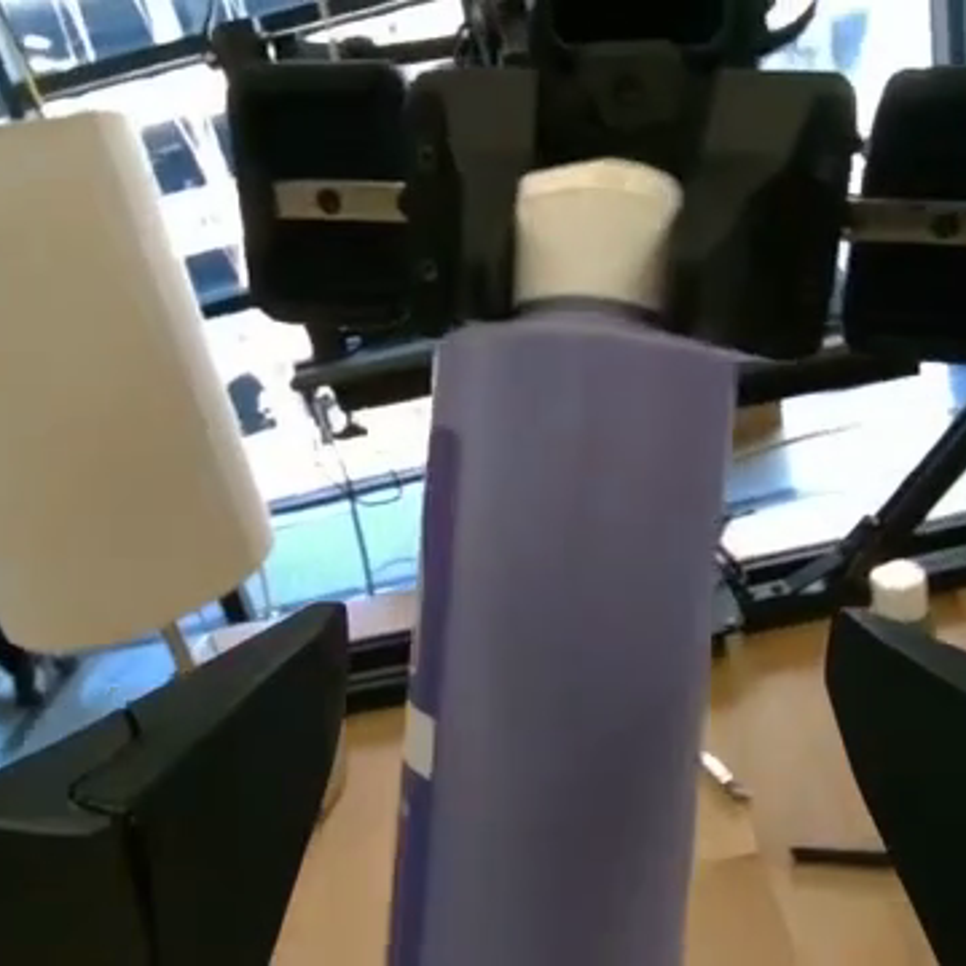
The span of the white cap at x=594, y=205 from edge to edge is 0.025 m.
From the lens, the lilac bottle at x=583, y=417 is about 0.127 m away.
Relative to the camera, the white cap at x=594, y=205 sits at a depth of 0.140 m.
